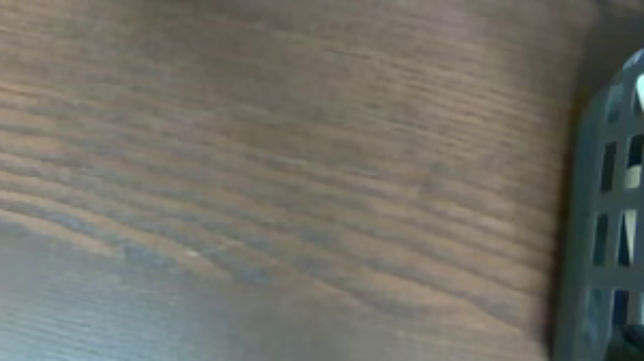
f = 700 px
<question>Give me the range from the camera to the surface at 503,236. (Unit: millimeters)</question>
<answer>About 416 millimeters.</answer>
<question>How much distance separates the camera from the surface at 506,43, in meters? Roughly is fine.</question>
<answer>0.43 meters from the camera.</answer>
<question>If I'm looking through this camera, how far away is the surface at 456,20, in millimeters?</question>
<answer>Approximately 423 millimeters.</answer>
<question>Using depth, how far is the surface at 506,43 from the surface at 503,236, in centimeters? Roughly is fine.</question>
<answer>Looks like 11 centimeters.</answer>
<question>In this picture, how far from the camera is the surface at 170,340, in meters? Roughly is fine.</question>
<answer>Maybe 0.36 meters.</answer>
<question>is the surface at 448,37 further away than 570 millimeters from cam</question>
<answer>no</answer>
